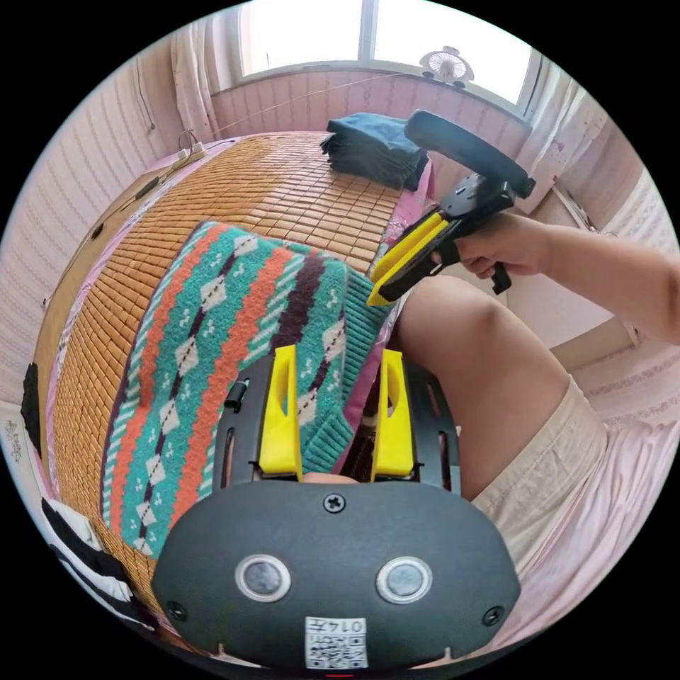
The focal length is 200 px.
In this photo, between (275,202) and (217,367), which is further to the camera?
(275,202)

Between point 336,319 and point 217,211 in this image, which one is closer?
point 336,319

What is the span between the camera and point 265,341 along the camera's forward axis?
0.997 feet

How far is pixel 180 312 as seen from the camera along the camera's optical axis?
10.51 inches

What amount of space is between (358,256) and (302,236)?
0.567 ft

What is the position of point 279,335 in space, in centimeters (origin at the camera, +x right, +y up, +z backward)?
(-10.2, 1.9, -30.8)

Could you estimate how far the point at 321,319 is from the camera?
1.045ft

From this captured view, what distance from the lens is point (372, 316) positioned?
0.364 m

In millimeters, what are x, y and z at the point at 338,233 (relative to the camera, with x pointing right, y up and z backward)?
(-15, 326, -520)

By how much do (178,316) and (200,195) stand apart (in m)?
0.855

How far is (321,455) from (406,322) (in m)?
0.321

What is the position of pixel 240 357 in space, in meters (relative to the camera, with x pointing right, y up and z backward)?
(-0.165, -0.016, -0.295)

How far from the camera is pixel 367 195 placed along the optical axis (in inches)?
23.20

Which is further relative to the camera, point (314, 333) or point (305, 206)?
point (305, 206)

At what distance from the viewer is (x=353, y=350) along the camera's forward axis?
343 mm

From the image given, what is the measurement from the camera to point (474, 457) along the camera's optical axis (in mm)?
258

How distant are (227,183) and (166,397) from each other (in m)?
0.969

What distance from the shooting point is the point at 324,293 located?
32.0 centimetres

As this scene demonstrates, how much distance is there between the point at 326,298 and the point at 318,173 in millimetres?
734

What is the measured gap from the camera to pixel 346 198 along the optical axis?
58.1 cm

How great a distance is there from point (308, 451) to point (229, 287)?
29.3 centimetres
